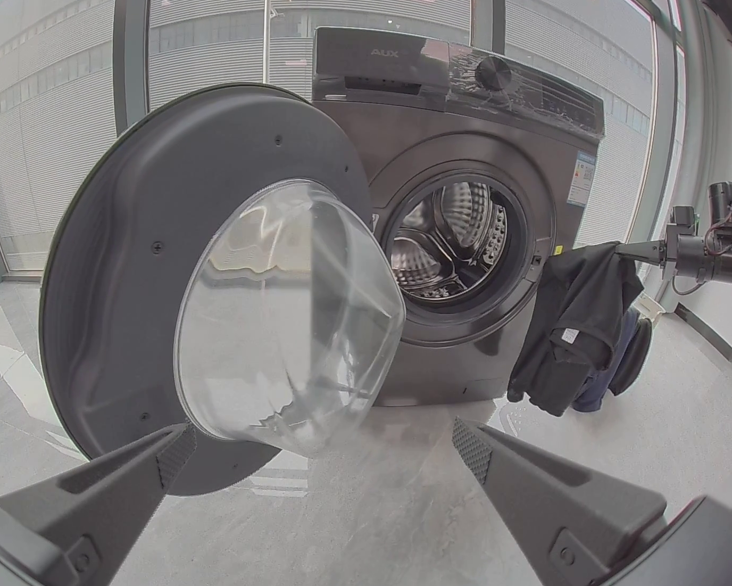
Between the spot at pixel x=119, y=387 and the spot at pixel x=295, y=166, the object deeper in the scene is the spot at pixel x=295, y=166.
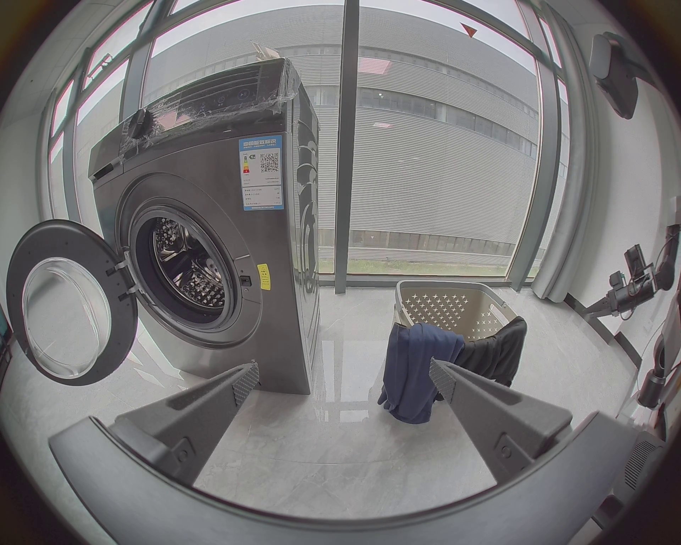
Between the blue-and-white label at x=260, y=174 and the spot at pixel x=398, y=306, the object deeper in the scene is the spot at pixel x=398, y=306.
